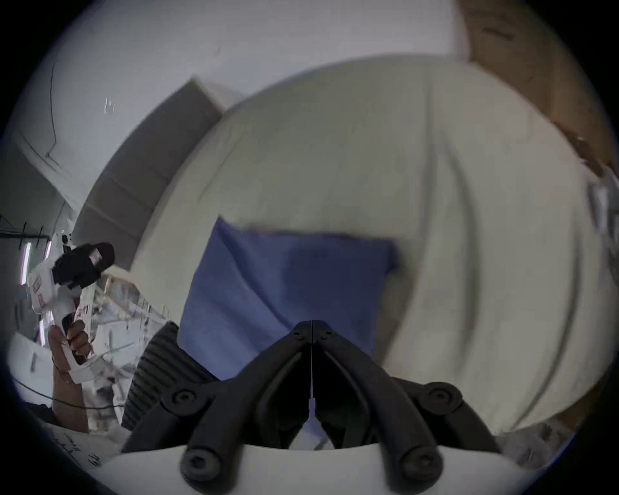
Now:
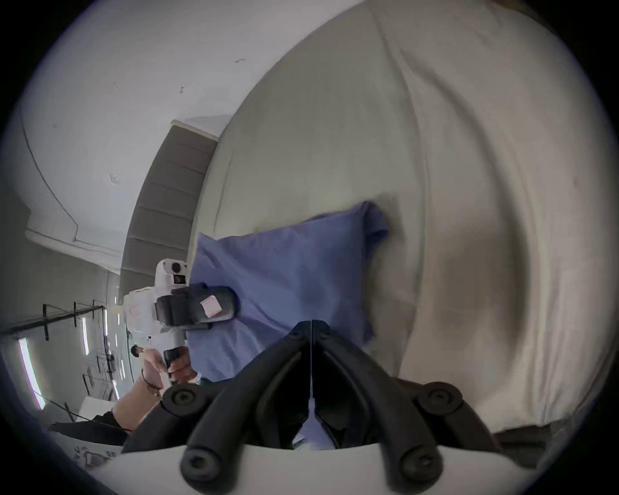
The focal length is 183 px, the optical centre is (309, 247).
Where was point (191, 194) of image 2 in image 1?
[178, 155]
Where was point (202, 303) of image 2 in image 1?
moved
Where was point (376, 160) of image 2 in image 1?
[395, 206]
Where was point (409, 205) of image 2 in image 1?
[412, 250]
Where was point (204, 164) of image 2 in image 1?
[201, 131]
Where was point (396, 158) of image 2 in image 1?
[411, 212]
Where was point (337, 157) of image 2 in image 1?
[362, 189]
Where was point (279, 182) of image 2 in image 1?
[295, 185]
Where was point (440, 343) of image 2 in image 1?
[412, 352]
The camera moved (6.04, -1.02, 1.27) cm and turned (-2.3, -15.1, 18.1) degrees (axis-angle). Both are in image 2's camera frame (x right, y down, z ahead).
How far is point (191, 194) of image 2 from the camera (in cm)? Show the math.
Match in image 1: (178, 155)
Lens distortion: too large to triangulate
Depth ≈ 86.7 cm
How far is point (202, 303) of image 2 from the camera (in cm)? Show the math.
Match in image 1: it moved, so can't triangulate
Depth ≈ 17.4 cm
